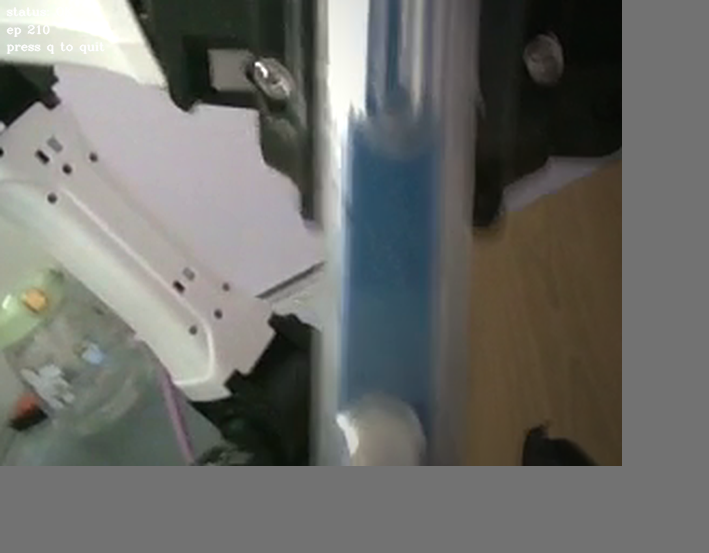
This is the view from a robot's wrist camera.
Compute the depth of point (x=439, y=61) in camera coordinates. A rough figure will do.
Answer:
Depth: 60 mm.
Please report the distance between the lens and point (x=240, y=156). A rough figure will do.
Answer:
Point (x=240, y=156) sits about 831 mm away.
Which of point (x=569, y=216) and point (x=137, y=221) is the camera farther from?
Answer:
It's point (x=569, y=216).
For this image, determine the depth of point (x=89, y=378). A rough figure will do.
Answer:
886 mm, roughly.
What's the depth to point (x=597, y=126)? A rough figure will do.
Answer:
Approximately 155 mm.
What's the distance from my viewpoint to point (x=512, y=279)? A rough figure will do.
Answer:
Around 681 mm.
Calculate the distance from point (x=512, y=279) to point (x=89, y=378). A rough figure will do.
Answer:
Best guess: 451 mm.
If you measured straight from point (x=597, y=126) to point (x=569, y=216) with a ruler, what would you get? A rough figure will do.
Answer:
Roughly 566 mm.
